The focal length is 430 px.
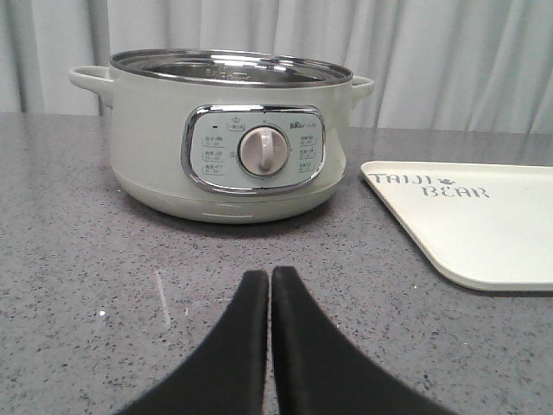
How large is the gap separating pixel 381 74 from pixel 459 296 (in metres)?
0.544

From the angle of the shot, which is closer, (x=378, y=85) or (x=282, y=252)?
(x=282, y=252)

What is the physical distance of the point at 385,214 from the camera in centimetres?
44.5

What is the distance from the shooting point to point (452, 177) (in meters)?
0.553

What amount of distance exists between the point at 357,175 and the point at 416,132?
293 millimetres

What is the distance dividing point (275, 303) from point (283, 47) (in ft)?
2.226

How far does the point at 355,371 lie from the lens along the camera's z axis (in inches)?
2.73

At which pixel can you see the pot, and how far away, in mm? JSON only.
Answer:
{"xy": [234, 130], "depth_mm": 330}

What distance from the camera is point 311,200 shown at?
391mm

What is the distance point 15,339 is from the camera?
25.3 cm

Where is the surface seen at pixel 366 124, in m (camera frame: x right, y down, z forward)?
(0.188, -0.120, 0.807)

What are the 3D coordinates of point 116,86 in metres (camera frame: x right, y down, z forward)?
(-0.130, -0.087, 0.369)

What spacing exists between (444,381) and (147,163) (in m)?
0.268

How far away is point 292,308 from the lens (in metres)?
0.092

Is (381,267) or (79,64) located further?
(79,64)

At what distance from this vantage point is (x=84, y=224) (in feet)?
1.263

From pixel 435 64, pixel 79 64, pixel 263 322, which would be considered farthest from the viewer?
pixel 435 64

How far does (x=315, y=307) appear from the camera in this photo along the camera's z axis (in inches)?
3.64
